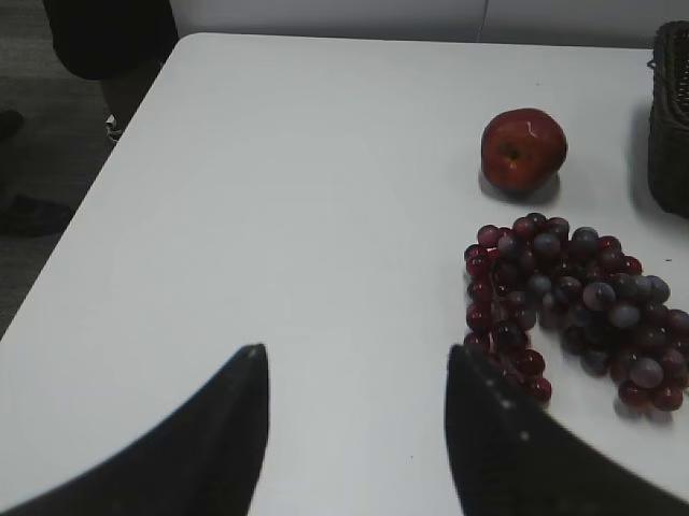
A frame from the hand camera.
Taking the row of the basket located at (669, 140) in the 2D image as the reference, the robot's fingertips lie below it.
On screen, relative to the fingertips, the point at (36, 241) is higher.
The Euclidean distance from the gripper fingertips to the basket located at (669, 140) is 40.6 centimetres.
